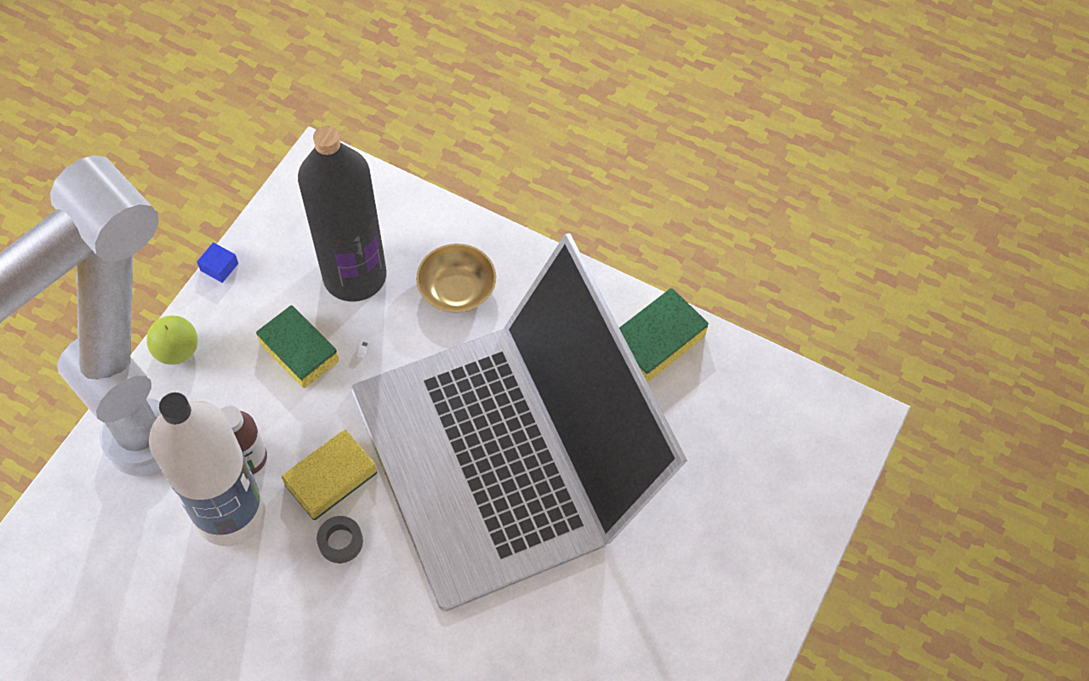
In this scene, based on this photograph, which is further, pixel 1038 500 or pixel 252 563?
pixel 1038 500

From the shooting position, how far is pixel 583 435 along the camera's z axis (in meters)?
1.668

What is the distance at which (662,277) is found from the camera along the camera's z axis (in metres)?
2.714

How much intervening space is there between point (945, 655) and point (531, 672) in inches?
41.87

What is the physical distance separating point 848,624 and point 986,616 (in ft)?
0.812

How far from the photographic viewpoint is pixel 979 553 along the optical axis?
2450mm

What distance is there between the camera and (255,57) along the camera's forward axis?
9.715 ft

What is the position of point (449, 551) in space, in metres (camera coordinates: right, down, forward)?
(-0.116, 0.257, 1.648)

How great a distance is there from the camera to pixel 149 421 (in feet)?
5.408

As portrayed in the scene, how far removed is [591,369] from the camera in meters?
1.637

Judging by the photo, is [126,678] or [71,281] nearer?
[126,678]

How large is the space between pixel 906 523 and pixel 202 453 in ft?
4.831

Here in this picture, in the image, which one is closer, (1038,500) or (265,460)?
(265,460)

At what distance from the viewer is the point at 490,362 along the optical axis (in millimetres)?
1770

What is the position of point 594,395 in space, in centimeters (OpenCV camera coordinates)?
(6.0, 6.7, 163.8)

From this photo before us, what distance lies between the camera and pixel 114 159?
282.7cm

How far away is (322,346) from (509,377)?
24.6 centimetres
